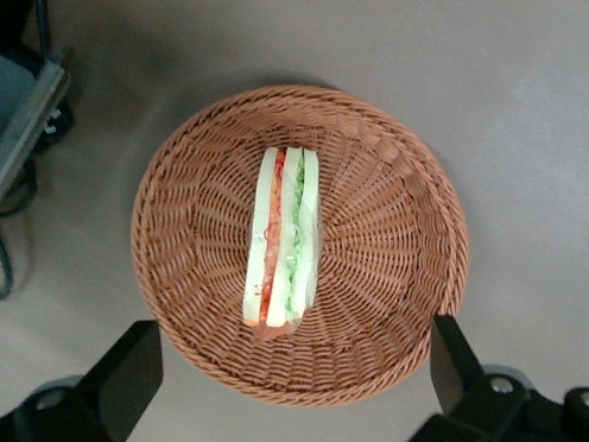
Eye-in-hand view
**Is the measured width of the sandwich below 1.1 inches? Write 1 for yes and 0 for no.**
0

**Locate the round reddish-brown wicker basket seen at column 394, row 260 first; is the sandwich on its left or right side in the image?**
left

